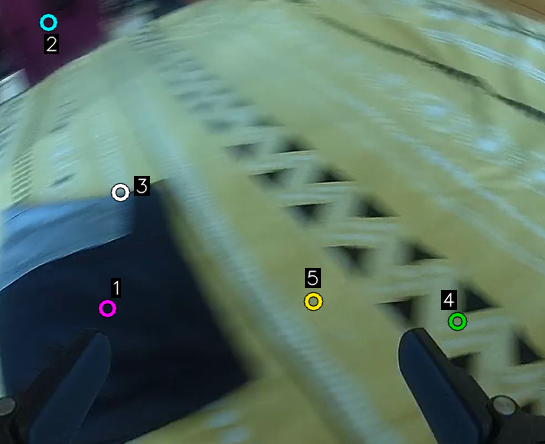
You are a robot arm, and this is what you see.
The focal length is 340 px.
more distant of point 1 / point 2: Point 2
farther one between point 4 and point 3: Point 3
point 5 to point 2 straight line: 1.355 meters
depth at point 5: 0.286 meters
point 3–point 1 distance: 0.198 meters
